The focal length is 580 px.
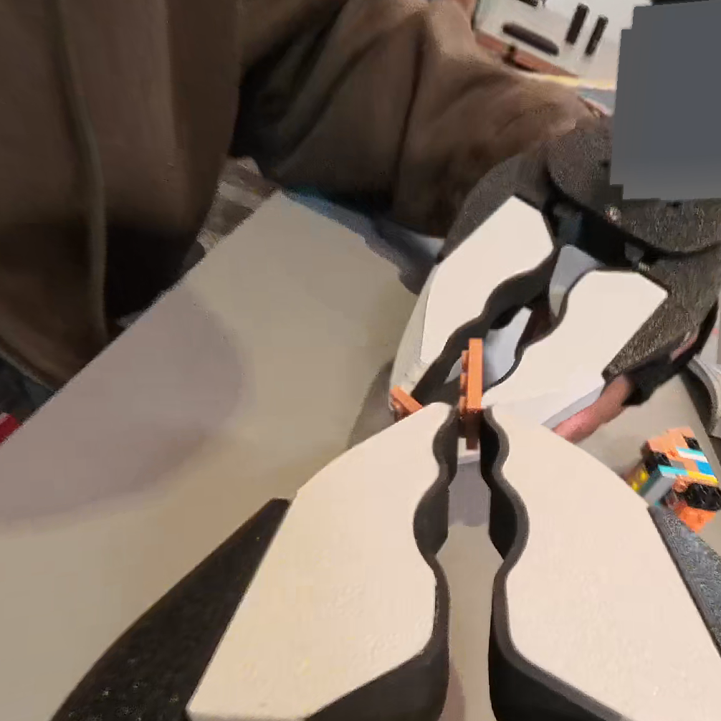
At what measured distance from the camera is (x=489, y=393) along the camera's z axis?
17.5 centimetres

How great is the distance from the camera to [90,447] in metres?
0.235

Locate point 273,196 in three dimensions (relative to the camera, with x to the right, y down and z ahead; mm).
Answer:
(-51, -102, 428)

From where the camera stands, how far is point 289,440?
25.7 cm

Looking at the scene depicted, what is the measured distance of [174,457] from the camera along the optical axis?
238 mm

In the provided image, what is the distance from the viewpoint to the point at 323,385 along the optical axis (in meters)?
0.289

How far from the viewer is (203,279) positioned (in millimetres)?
333

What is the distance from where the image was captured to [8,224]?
20.4cm

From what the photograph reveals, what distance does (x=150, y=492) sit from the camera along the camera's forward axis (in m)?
0.224

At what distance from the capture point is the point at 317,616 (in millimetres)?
74

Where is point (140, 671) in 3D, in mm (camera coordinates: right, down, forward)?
(-25, 38, 70)

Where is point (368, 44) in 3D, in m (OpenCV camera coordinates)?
(0.011, -0.170, 0.359)
